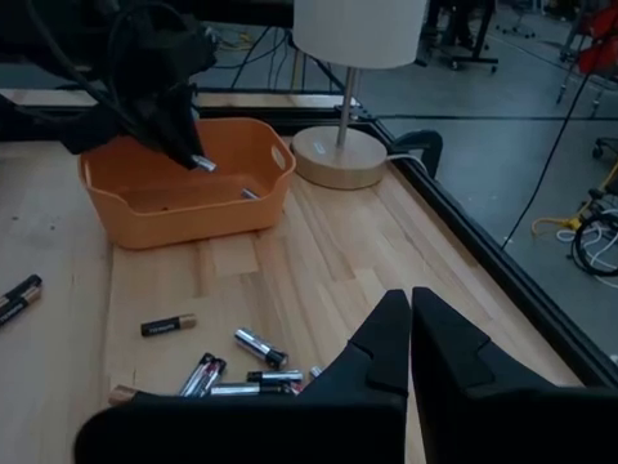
Query: Suppose the right side of the image were blacked out. Would the part of the orange tray at (x=192, y=217) be hidden?
Result: no
Query: Which way must the camera pan, right or left, for the orange tray at (x=192, y=217) to leave the frame without ever passing the middle?
Result: right
